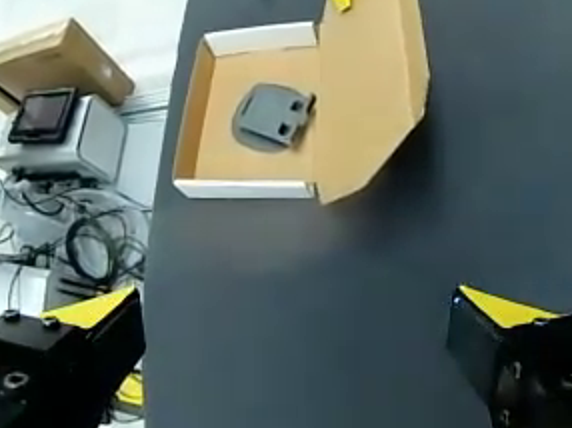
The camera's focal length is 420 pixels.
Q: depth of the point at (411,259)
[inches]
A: 15.2 inches from the camera.
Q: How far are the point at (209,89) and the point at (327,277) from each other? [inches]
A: Just about 10.7 inches.
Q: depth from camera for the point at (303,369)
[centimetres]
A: Maybe 38.2 centimetres.
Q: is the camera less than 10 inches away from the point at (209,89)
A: no
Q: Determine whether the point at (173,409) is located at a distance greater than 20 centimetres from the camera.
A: yes
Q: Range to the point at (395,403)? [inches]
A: Looks like 13.8 inches.
